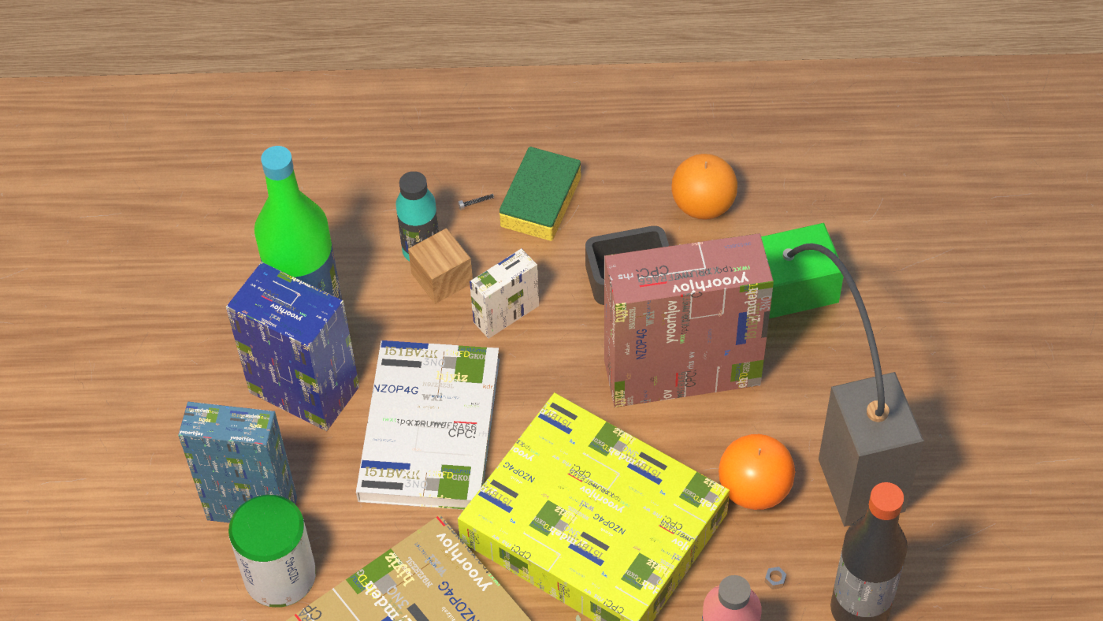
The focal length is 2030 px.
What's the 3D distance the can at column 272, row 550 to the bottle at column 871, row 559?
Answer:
about 0.58 meters
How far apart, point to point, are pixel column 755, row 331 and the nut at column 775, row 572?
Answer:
about 0.25 meters
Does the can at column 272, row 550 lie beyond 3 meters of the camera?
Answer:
no
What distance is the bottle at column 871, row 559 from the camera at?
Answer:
about 1.90 meters
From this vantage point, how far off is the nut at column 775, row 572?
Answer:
about 2.06 meters
